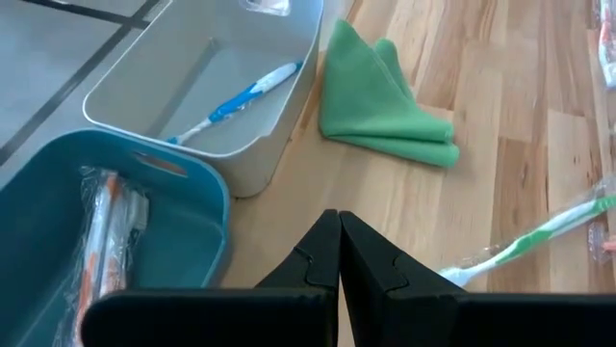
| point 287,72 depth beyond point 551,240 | 3.4 inches |
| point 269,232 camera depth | 10.2 inches |
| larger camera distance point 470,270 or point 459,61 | point 459,61 |
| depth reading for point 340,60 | 12.6 inches |
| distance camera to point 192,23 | 12.4 inches |
